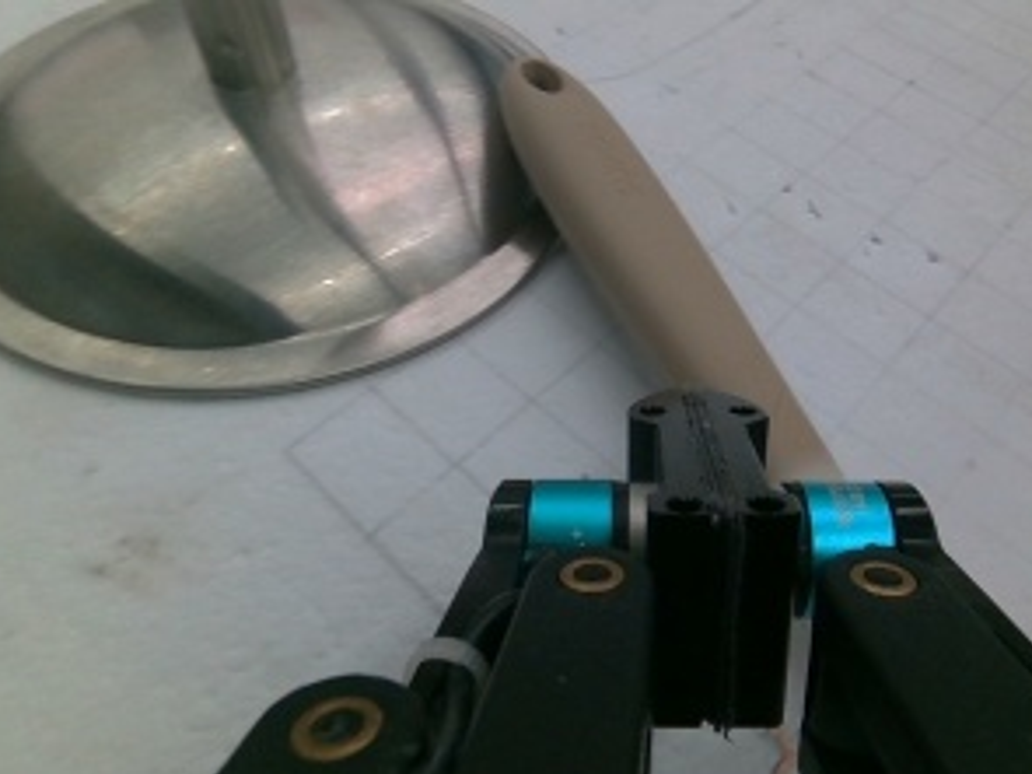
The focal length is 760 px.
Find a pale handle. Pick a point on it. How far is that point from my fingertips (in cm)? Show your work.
Where the fingertips would meet: at (680, 470), depth ≈ 11.4 cm
Pale handle: at (617, 218), depth ≈ 15.0 cm
Forward = object depth - fingertip depth = 15.0 - 11.4 = 3.6 cm
Right of the fingertips ≈ -0.9 cm
Down from the fingertips ≈ -4.7 cm
Straight-line distance = √(forward² + right² + down²) = √(3.6² + (-0.9)² + (-4.7)²) = 6.0 cm
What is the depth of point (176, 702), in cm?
11.3
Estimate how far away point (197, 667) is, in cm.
11.6
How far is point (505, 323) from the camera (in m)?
0.159
